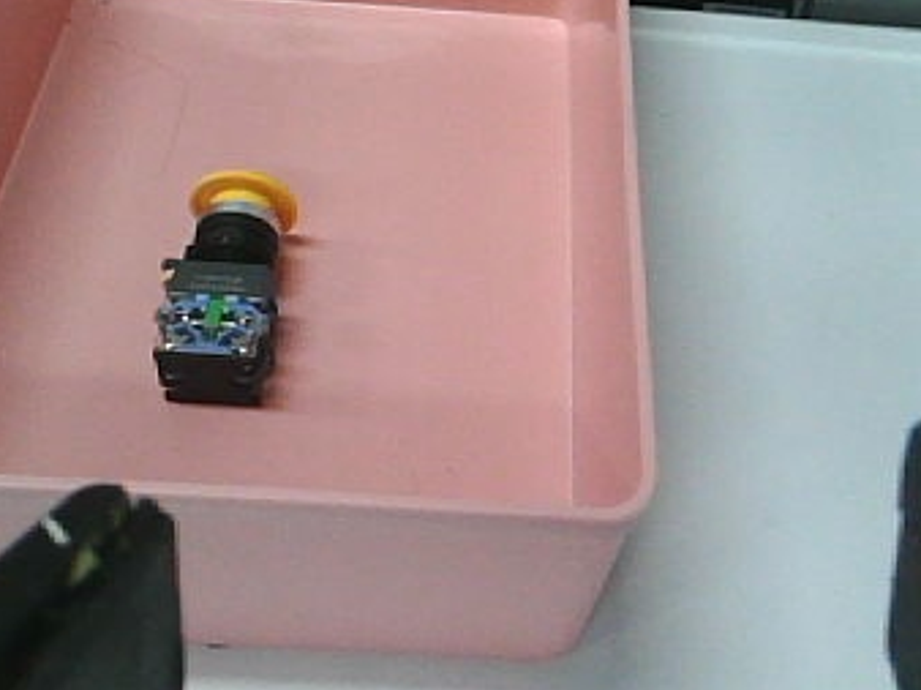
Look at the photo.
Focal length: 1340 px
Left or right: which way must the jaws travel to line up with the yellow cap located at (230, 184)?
Left
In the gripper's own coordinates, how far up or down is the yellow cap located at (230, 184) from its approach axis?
Down 3.5 inches
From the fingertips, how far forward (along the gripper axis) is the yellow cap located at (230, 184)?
13.7 inches
